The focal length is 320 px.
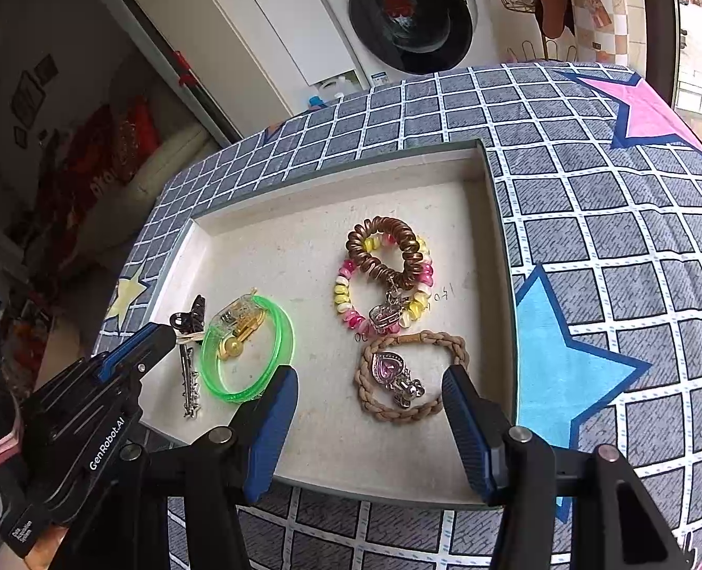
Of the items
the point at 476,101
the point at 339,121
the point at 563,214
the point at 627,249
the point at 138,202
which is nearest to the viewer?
the point at 627,249

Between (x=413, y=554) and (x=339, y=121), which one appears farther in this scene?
(x=339, y=121)

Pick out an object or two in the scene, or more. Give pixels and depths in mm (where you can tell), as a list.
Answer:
- silver hairpin [186,379]: 221 mm
- braided bracelet [409,412]
- green bangle [249,352]
- tray [324,187]: 248 mm

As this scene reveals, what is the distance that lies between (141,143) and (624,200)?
1.796 m

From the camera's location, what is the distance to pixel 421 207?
218mm

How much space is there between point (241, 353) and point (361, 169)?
16.1cm

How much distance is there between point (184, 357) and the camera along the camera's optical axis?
0.759 ft

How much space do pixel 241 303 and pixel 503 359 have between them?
0.172 meters

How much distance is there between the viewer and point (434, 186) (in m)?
0.222

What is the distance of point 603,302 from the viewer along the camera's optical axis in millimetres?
133

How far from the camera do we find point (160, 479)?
0.197 ft

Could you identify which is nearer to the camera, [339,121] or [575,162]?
[575,162]

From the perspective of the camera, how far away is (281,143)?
38.1 cm

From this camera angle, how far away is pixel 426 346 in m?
0.164

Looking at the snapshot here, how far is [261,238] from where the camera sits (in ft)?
0.916

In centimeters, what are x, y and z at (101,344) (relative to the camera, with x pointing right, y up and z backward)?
(-36.2, -8.2, -35.3)

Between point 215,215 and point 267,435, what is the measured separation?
0.879ft

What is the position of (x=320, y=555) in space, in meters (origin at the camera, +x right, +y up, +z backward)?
(-0.019, -0.146, -0.126)
